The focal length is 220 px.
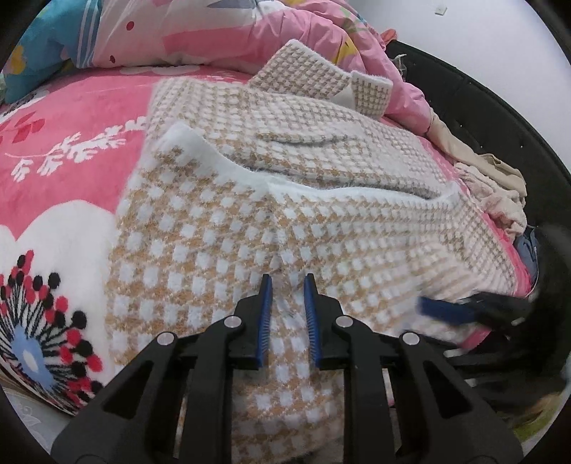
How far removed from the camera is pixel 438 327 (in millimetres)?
136

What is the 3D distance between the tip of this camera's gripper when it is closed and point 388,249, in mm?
85

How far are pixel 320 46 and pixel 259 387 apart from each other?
559 millimetres

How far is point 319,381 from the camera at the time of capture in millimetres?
93

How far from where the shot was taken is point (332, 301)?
0.313 feet

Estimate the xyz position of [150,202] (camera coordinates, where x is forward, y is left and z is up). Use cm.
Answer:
(9.1, 6.6, 1.2)

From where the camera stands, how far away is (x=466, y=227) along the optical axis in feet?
0.77

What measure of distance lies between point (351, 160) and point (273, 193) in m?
0.09

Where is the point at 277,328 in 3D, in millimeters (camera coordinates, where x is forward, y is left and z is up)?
(104, 5, -52)

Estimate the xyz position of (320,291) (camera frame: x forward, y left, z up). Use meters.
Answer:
(0.120, -0.019, -0.036)

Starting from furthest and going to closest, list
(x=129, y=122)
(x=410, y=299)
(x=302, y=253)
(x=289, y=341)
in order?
(x=129, y=122), (x=410, y=299), (x=302, y=253), (x=289, y=341)

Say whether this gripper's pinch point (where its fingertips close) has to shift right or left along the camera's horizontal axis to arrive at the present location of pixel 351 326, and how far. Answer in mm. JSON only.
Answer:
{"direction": "right", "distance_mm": 25}

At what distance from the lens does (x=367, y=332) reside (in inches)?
2.83

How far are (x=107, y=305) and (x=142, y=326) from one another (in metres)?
0.02

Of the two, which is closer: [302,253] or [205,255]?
[205,255]

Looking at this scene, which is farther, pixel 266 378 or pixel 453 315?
pixel 453 315

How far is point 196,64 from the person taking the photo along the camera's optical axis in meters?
0.35

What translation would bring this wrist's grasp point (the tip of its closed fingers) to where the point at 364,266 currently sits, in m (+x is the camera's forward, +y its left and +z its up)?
(0.009, -0.053, 0.009)

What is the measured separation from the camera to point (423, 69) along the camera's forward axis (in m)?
0.84

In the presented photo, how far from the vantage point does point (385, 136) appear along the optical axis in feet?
0.95

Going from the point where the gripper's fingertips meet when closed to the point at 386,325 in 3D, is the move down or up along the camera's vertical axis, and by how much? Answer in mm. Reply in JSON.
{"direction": "down", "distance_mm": 29}

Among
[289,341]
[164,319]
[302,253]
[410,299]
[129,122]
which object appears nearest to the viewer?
[164,319]

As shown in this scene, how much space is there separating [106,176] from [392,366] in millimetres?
209

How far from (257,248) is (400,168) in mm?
188

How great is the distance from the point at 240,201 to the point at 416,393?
0.12m

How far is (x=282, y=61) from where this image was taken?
256 millimetres

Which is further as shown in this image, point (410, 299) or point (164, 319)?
point (410, 299)
